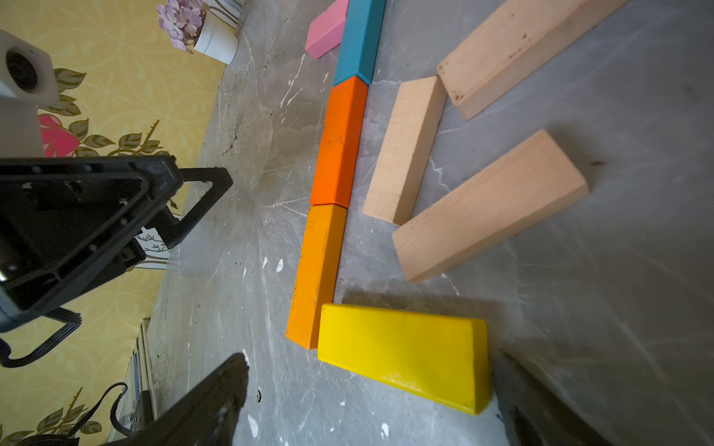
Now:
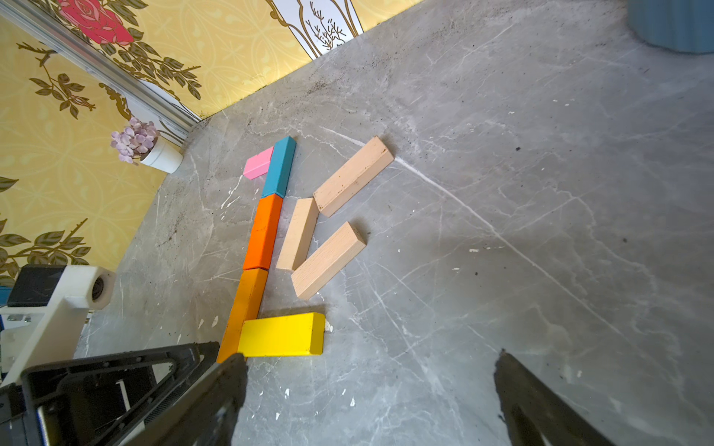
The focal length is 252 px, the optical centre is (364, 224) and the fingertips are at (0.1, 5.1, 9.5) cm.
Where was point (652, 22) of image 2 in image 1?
out of view
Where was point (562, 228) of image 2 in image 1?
out of view
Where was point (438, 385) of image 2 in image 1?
out of view
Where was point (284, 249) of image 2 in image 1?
[376, 180]
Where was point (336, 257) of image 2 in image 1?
[513, 216]
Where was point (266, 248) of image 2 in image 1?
[344, 172]
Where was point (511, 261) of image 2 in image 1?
out of view
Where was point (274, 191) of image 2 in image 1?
[355, 72]
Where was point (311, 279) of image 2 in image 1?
[441, 252]
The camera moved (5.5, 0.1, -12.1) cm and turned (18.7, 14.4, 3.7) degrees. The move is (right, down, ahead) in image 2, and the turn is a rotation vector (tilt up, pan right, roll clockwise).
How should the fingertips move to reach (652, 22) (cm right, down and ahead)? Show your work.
In image 1: out of view, so can't triangulate
Depth: about 15.8 cm
Right of the camera: about 18.1 cm
Down from the camera: about -12.0 cm
Offset = (right, down, depth) - fingertips = (18.1, -12.0, 15.8) - (0.1, 5.1, 9.5) = (18.0, -17.1, 6.3) cm
Between the fingers? no
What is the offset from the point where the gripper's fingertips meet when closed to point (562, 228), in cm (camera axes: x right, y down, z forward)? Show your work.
In image 1: out of view, so can't triangulate
Depth: about 15.8 cm
Right of the camera = (x - centre x) * depth / focal length = (562 - 364) * 15.8 / 252 = 12.4 cm
Down from the camera = (y - centre y) * depth / focal length = (228 - 224) * 15.8 / 252 = 0.3 cm
Offset = (right, down, depth) - fingertips = (12.4, 0.3, 15.8) - (0.1, 5.1, 9.5) = (12.3, -4.8, 6.3) cm
Between the fingers? no
